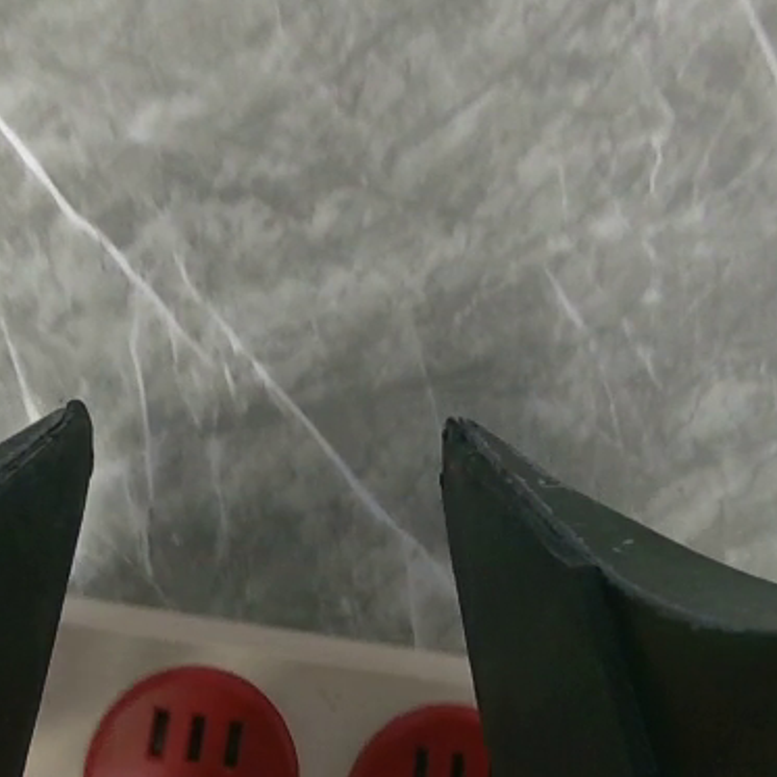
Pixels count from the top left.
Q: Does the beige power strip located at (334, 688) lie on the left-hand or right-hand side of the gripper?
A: Right
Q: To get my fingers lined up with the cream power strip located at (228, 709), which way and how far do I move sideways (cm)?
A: 0.5cm left
